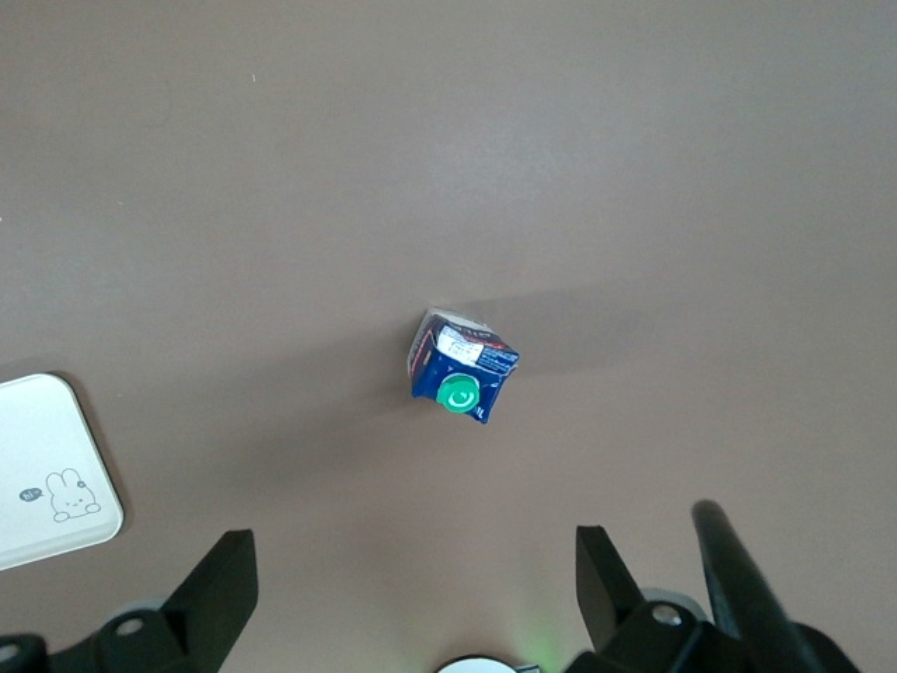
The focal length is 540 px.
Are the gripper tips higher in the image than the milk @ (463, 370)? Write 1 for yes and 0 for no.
0.
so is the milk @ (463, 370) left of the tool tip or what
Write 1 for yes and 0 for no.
0
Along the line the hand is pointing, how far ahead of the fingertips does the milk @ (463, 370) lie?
Approximately 0.278 metres.
